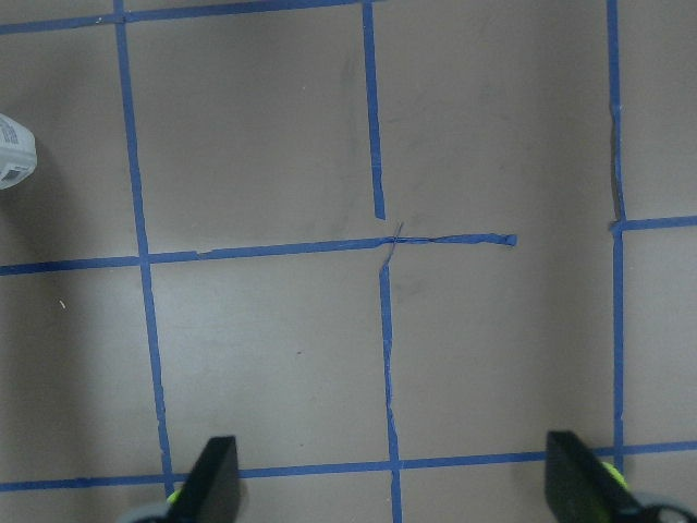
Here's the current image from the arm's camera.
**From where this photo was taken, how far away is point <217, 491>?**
4.9 inches

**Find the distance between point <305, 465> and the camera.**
21.2 inches

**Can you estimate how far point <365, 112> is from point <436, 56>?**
3.4 inches

